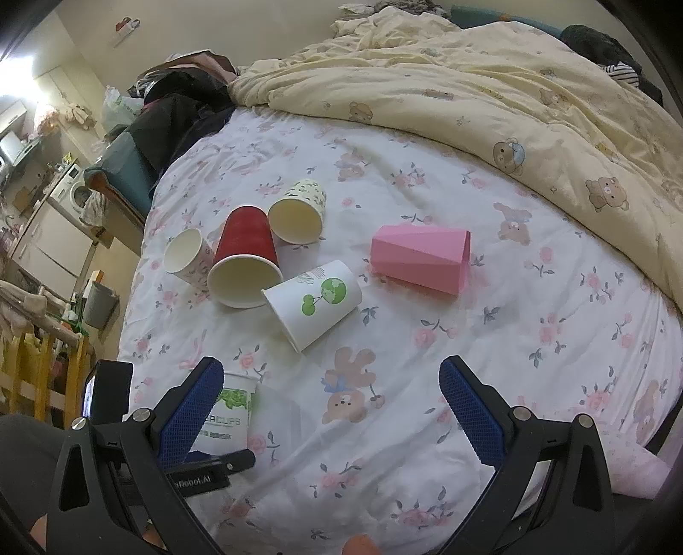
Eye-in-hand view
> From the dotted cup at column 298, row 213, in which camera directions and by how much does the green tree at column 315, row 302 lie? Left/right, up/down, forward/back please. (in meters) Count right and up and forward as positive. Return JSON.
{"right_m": 0.025, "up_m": -0.101, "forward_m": -0.074}
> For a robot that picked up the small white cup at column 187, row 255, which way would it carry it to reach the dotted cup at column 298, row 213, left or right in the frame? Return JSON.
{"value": "right"}
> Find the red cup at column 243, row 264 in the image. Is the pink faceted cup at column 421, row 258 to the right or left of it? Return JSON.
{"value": "right"}
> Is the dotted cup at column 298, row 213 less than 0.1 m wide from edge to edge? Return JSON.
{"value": true}
